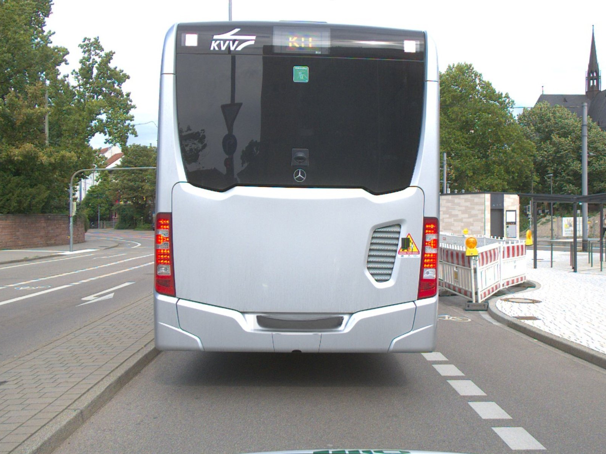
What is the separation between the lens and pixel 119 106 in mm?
48264

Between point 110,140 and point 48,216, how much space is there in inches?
287

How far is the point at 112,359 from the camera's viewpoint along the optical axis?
6389mm

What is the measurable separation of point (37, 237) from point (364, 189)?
44.9m

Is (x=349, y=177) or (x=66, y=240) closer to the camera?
(x=349, y=177)

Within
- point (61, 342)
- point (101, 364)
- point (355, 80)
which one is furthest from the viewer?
point (61, 342)

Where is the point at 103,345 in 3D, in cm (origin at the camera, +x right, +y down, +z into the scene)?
(-228, 130, 713)

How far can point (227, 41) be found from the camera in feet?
17.0

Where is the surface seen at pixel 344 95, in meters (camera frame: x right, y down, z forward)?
(0.35, -1.06, 5.15)

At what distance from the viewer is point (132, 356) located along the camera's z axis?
21.3 feet

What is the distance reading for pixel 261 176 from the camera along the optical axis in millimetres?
5151

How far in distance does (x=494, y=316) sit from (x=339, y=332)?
6.00 m

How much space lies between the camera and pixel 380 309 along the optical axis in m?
5.17

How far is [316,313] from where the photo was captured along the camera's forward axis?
520 cm

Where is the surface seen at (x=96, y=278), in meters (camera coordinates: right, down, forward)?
(-6.32, 1.50, 19.09)

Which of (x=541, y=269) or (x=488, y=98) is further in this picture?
(x=488, y=98)

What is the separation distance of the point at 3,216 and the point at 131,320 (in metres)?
37.4

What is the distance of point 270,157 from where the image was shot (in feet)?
16.9

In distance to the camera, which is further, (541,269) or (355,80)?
(541,269)

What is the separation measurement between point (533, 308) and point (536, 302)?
982 mm

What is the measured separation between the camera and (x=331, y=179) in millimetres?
5170

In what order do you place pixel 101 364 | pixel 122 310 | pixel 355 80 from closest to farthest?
pixel 355 80 → pixel 101 364 → pixel 122 310

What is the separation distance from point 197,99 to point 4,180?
41.9 metres
